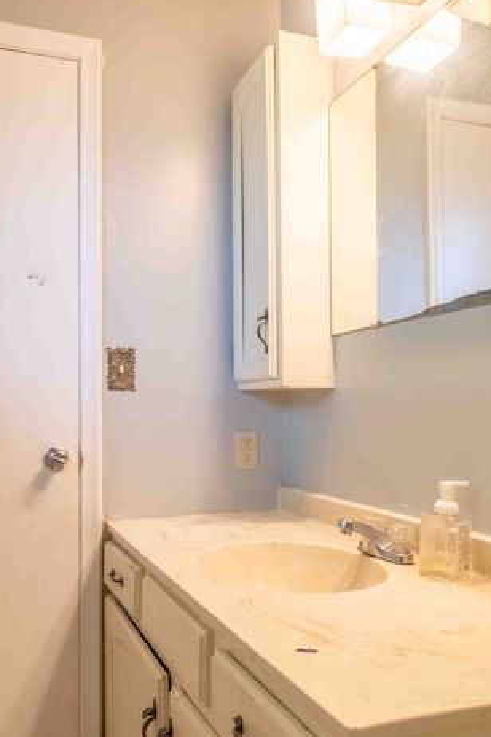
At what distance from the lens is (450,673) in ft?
2.40

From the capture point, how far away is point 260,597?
1.00 metres

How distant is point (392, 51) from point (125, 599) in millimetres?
1419

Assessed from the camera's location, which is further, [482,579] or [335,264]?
[335,264]

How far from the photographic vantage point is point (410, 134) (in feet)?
4.77

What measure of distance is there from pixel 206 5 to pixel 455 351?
140 cm

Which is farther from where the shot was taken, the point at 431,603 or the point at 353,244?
the point at 353,244

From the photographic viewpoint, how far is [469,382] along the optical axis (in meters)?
1.26

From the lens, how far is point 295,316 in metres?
1.67

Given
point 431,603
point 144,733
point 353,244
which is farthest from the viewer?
point 353,244

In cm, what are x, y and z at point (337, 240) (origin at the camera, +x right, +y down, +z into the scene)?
(23, -33, 170)

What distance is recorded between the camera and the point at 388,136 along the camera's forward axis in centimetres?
153

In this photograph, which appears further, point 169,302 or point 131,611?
point 169,302

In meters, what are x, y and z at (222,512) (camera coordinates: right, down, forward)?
(-0.08, 0.44, 1.87)

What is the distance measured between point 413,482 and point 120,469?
2.71 feet

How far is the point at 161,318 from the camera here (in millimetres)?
1869

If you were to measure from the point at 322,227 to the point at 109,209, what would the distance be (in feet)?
2.02

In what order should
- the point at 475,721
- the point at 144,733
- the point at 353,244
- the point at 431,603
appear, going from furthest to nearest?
the point at 353,244, the point at 144,733, the point at 431,603, the point at 475,721

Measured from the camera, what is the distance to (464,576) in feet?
3.79

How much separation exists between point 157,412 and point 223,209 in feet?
2.17

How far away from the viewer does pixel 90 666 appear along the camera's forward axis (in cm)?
170

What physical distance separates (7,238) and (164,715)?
1257 millimetres

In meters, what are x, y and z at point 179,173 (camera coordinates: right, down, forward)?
(-0.21, -0.58, 1.92)
